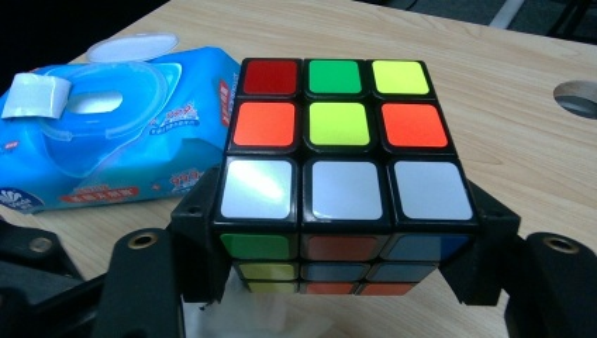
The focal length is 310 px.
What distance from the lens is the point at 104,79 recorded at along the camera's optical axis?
25.4 centimetres

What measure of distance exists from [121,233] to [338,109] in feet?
0.735

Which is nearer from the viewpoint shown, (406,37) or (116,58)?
(116,58)

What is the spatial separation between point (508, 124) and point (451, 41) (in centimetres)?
12.9

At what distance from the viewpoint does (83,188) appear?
0.218 metres

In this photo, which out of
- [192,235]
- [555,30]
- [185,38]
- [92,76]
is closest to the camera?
[192,235]

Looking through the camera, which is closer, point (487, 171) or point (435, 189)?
point (435, 189)

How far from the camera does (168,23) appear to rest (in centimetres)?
44.3

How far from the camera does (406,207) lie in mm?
70

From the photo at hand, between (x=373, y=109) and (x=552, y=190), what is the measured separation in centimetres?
20.7

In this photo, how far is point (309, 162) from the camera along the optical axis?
0.076m

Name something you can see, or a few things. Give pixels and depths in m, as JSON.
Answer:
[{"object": "scrambled colour cube", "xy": [338, 169], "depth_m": 0.075}]

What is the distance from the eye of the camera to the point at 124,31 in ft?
1.459

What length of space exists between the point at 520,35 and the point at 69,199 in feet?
1.480

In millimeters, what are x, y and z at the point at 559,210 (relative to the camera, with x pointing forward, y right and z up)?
(205, 177, -28)

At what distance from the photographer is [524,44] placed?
31.5cm

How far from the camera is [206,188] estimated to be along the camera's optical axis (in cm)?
7.9

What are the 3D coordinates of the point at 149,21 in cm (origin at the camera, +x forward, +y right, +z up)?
(45.5, -22.2, 22.0)
